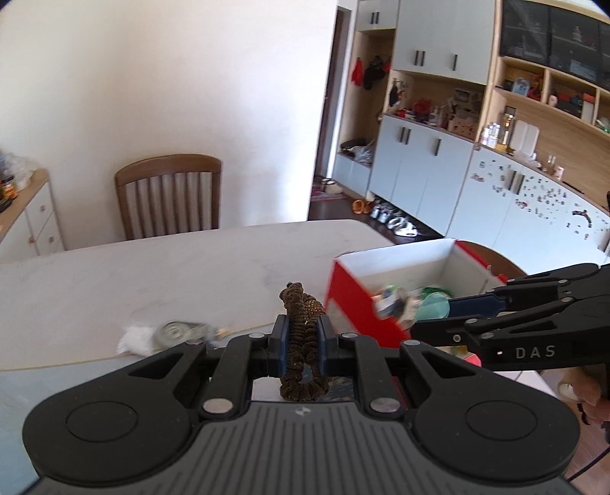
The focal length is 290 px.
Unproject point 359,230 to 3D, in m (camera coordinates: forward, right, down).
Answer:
(0.709, 0.144, -0.062)

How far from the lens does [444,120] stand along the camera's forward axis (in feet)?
6.921

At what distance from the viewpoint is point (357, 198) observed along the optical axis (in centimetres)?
293.3

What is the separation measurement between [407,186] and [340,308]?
87.72 inches

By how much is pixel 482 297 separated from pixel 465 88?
8.304 feet

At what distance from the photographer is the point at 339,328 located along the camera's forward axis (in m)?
0.397

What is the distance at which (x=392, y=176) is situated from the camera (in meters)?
2.460

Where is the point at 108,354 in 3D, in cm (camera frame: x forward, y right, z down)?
(30.7, -26.3, 13.5)

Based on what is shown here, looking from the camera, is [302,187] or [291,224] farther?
[302,187]

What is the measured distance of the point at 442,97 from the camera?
2.090 meters

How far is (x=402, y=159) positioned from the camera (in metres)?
2.306

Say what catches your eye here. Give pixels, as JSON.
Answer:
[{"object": "brown hair tie", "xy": [300, 343]}]

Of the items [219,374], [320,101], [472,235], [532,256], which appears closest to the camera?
[219,374]

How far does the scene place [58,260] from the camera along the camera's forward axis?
1.424 feet

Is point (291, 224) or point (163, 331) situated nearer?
point (163, 331)

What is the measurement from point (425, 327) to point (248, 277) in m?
0.377

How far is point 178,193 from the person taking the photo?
1108 mm

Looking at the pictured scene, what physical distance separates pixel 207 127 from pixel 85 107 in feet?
1.779
